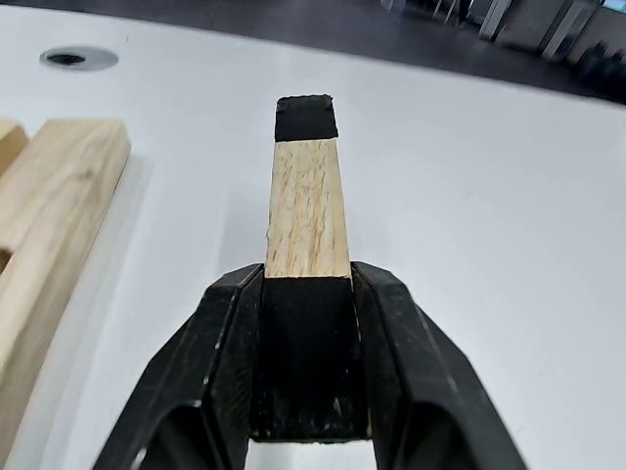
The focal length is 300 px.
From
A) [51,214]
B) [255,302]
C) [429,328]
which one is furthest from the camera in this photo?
[51,214]

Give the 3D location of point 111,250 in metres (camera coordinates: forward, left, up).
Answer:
(0.137, 0.092, 0.002)

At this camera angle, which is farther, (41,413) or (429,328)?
(41,413)

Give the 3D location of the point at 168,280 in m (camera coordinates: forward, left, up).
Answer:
(0.133, 0.063, -0.012)

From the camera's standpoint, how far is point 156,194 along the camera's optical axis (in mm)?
167

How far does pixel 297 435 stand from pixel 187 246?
4.16 inches

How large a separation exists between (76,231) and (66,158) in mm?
46

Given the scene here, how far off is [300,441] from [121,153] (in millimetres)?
171

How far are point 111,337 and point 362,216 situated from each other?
142 mm

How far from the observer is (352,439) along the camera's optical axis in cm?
7.4

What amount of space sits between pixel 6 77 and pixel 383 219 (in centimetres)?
30.6

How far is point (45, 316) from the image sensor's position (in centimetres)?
9.9

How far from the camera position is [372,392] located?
0.235ft

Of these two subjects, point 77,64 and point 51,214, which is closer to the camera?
point 51,214

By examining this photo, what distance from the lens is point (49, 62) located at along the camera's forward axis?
248 millimetres

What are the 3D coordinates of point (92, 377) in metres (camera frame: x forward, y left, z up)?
(0.101, 0.074, -0.042)

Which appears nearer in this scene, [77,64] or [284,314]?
[284,314]

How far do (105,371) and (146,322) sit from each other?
0.069 feet

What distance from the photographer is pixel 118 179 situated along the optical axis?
0.164 m

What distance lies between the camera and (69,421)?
9.2cm

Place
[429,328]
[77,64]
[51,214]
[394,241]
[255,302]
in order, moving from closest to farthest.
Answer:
[429,328] → [255,302] → [51,214] → [394,241] → [77,64]

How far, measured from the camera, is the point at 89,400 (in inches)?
3.79

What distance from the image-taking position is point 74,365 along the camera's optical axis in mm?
102
